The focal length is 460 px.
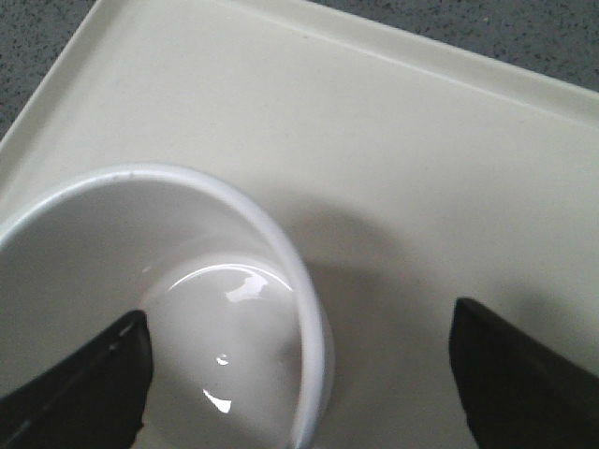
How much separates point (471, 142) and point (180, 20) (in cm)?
15.7

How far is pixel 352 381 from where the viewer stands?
177 mm

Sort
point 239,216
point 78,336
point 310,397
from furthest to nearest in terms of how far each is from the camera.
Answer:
1. point 78,336
2. point 239,216
3. point 310,397

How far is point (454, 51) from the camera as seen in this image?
20.1 cm

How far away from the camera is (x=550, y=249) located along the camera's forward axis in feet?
0.59

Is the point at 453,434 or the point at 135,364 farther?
the point at 453,434

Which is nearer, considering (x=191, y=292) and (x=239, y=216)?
(x=239, y=216)

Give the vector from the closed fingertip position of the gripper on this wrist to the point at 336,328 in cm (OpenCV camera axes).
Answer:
(1.3, 1.4, 6.7)

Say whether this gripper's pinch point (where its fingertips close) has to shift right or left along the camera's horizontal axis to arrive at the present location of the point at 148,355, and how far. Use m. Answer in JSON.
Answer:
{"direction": "left", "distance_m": 0.039}

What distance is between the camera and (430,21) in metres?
0.22

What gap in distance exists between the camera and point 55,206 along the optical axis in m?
0.12

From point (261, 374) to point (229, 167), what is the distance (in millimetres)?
91

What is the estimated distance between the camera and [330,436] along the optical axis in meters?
0.17

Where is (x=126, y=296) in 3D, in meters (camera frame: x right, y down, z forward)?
(-0.061, 0.030, 0.167)

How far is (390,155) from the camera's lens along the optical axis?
201mm

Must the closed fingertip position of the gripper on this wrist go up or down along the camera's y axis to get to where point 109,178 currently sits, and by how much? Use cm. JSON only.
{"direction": "up", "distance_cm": 4.1}

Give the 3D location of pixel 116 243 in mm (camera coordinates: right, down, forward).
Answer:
(-55, 9, 143)

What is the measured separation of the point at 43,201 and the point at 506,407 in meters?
0.12

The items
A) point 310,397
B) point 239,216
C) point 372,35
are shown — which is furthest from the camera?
point 372,35

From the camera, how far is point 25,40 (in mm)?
253

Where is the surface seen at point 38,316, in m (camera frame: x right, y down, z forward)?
(-0.072, 0.029, 0.130)

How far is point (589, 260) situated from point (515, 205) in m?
0.03

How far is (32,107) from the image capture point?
22.4 cm

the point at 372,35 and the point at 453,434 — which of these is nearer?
the point at 453,434

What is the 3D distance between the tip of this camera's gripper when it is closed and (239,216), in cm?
3.6

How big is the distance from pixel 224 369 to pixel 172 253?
0.05 metres

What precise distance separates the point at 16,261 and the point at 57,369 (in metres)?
0.05
